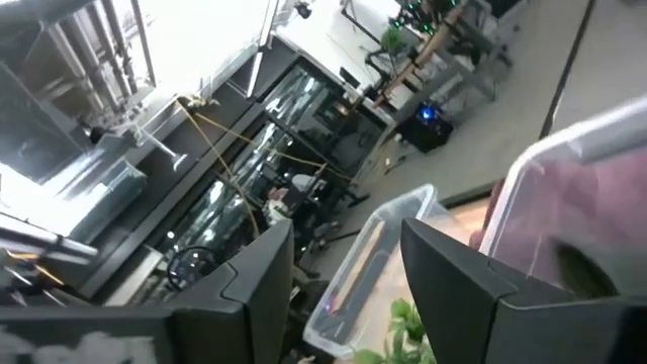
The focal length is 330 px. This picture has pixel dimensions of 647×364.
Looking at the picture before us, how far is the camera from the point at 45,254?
260.8 cm

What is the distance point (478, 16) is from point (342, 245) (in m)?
3.00

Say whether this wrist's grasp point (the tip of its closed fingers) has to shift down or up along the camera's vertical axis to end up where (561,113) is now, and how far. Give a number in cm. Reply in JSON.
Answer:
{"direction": "up", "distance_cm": 43.2}

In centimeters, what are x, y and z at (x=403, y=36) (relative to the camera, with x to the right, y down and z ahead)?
(83.2, -144.4, 330.3)

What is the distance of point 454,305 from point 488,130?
3007mm

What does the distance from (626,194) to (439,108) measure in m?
3.44

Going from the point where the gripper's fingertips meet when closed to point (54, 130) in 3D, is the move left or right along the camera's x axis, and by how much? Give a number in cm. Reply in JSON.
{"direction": "left", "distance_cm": 178.5}

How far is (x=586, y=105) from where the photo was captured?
6.192 ft

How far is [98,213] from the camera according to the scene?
3796mm

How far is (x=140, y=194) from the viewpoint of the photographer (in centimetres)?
447.4

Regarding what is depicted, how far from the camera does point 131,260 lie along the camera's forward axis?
14.197 ft

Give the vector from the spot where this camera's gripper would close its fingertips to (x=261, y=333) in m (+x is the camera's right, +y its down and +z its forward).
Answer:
(-0.023, 0.014, -0.040)

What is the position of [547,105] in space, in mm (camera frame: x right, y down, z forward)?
(1552, -508, 2229)

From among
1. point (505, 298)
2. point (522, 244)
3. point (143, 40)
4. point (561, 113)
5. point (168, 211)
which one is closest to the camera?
point (505, 298)

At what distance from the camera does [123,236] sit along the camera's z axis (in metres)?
4.31

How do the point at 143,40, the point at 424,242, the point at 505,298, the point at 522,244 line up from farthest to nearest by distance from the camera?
the point at 143,40, the point at 522,244, the point at 424,242, the point at 505,298

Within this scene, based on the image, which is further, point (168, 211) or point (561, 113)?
point (168, 211)

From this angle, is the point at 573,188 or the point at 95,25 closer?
the point at 573,188

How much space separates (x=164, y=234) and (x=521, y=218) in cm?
484.7

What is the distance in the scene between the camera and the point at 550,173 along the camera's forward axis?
300 mm

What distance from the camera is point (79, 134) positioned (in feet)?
7.99

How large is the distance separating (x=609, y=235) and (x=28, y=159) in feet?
9.38

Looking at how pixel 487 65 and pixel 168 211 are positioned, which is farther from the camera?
pixel 168 211

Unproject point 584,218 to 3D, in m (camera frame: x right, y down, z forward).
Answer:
(0.244, 0.036, 0.300)

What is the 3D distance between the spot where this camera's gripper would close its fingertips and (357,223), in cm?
403.2

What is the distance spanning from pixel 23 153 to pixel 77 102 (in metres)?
0.78

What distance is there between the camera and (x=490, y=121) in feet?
9.22
